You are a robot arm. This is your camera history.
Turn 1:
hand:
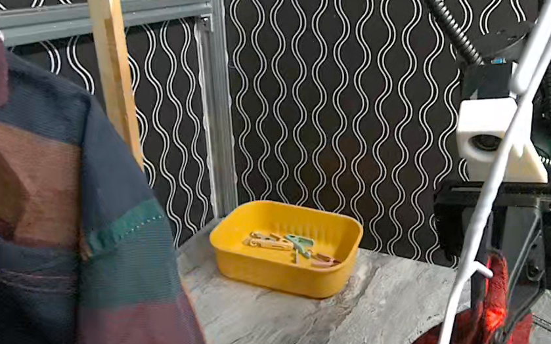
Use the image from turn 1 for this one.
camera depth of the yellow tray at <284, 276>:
73.4cm
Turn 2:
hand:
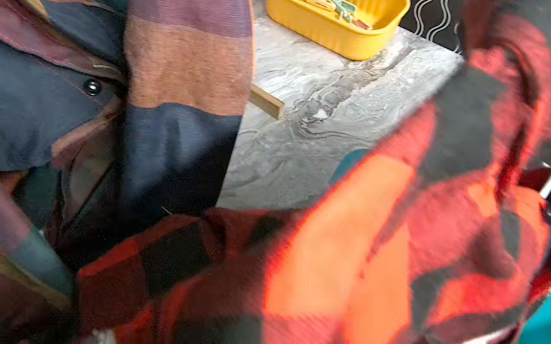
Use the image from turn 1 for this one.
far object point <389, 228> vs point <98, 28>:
point <389, 228>
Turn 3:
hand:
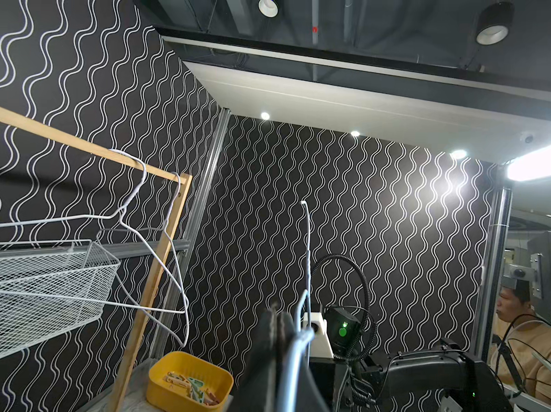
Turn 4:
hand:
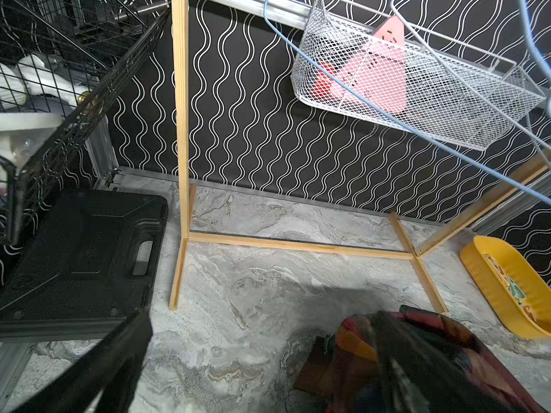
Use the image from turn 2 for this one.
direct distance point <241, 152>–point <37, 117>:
29.0cm
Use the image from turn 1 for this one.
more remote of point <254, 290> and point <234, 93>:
point <234, 93>
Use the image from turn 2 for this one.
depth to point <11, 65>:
24.4cm
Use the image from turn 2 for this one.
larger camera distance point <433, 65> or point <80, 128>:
point <433, 65>
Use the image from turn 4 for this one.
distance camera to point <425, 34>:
41.9cm
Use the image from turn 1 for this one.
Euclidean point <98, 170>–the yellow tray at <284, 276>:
52.2cm
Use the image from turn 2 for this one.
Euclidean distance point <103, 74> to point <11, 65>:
5.5cm
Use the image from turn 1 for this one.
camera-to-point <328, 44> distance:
78.1cm
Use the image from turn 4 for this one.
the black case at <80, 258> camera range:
34.2cm
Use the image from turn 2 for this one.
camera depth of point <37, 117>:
25.3cm
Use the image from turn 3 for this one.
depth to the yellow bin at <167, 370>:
78.7cm
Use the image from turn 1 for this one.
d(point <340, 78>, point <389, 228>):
29.3cm
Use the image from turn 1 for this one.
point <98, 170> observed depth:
24.6cm
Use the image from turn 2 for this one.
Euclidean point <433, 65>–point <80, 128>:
59.5cm
